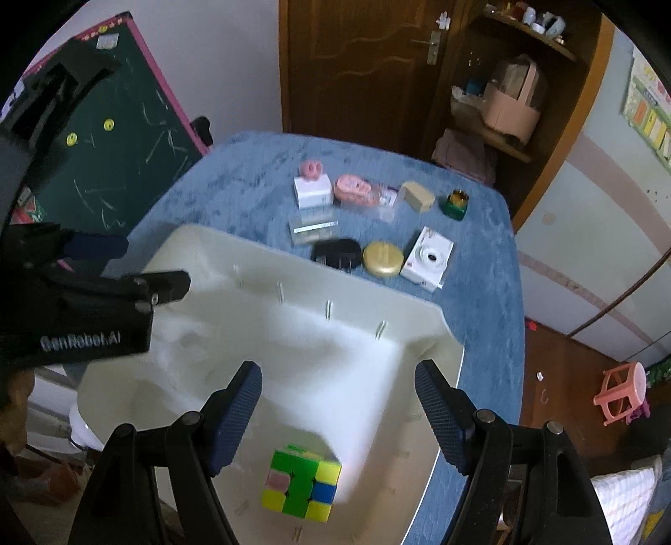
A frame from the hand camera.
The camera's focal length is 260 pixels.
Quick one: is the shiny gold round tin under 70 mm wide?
Yes
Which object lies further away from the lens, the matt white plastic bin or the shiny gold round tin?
The shiny gold round tin
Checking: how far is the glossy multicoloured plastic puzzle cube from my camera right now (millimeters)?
Around 159 mm
